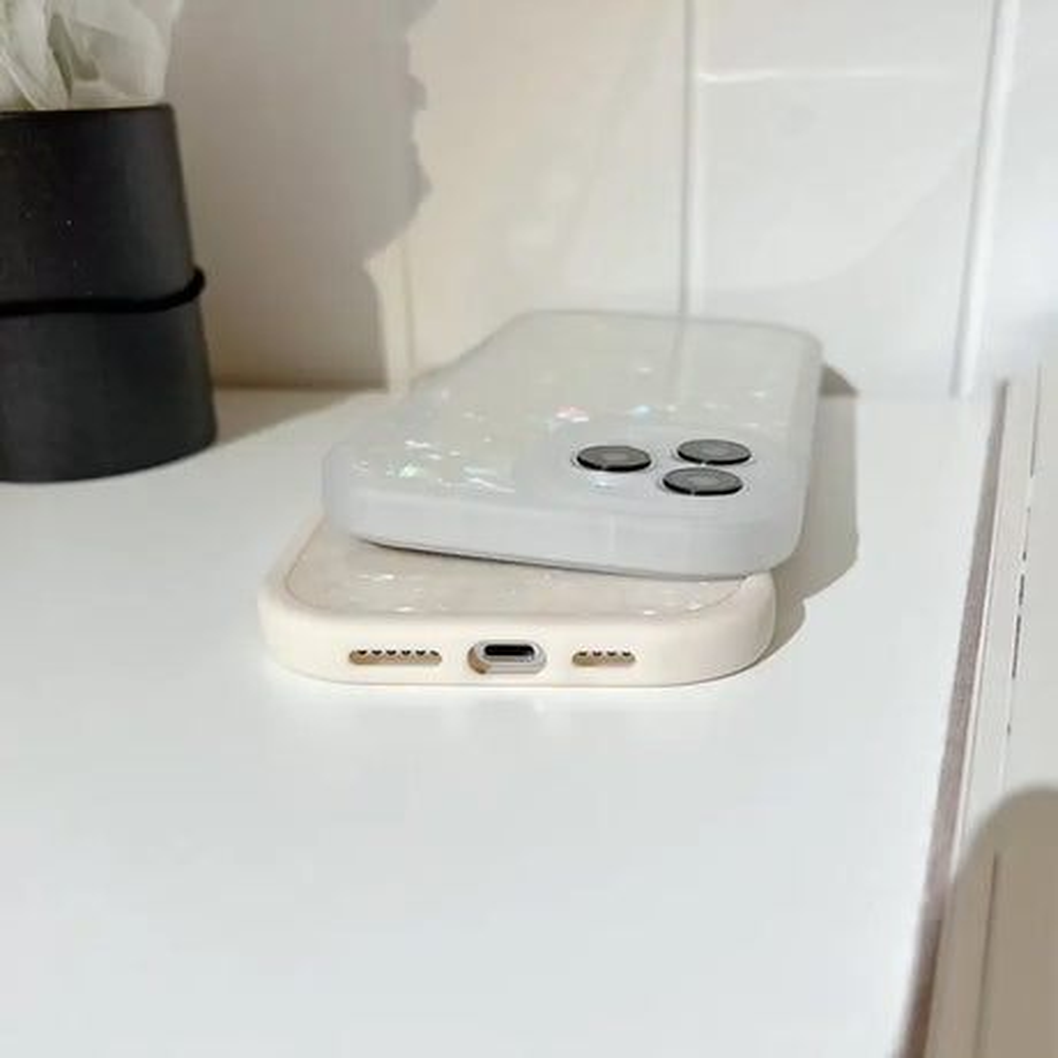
distance the charging port seen at (507, 658) and the camera lens seen at (714, 451)
(1) 0.01 m
(2) 0.02 m
(3) 0.06 m
(4) 0.03 m
Answer: 3
